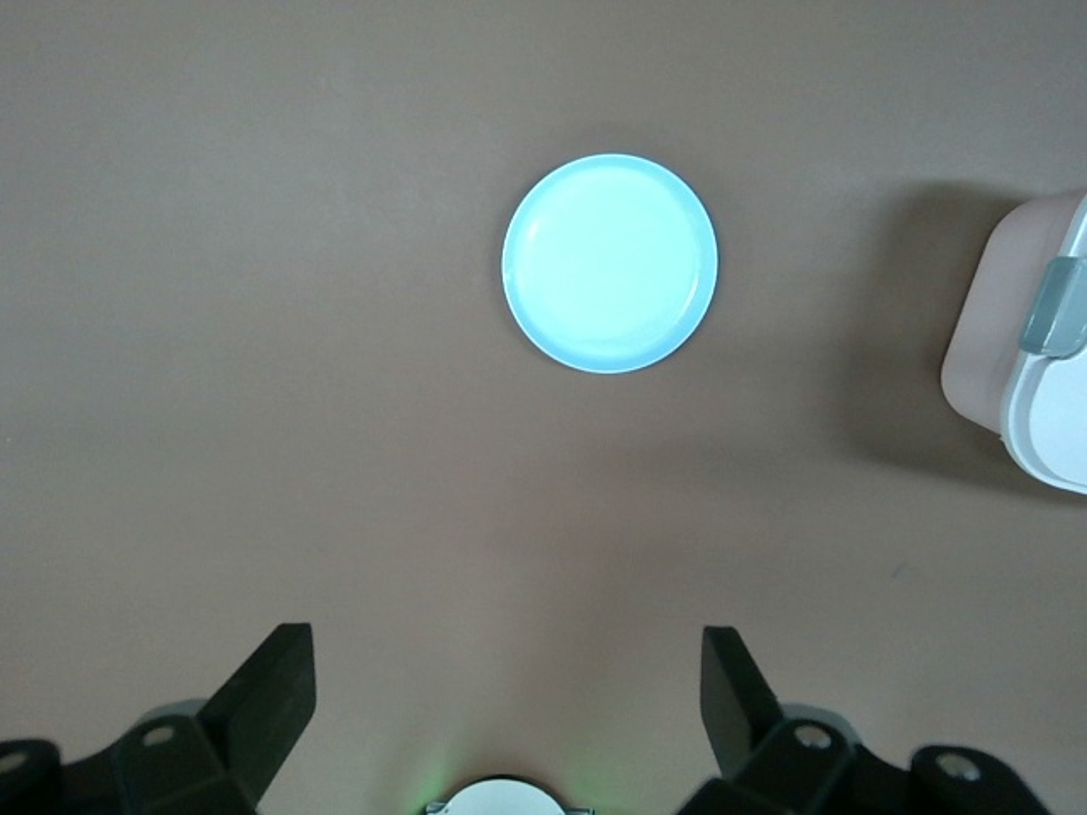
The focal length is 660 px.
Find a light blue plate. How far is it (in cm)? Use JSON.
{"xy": [608, 255], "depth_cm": 57.7}
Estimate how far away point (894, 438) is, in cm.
61.6
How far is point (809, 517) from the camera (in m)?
0.635
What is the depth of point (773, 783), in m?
0.092
